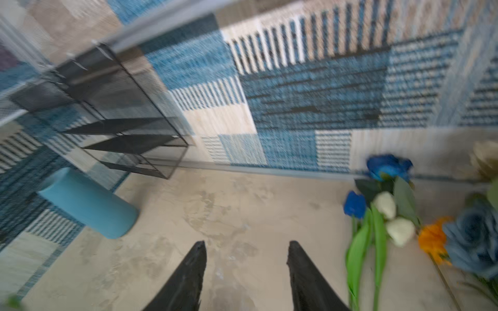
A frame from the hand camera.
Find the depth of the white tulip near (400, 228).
approx. 280 mm

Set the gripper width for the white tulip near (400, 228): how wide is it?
approx. 40 mm

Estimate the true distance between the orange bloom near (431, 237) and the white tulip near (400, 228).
approx. 34 mm

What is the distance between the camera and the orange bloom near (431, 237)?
approx. 254 mm

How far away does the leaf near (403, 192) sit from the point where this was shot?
approx. 296 mm

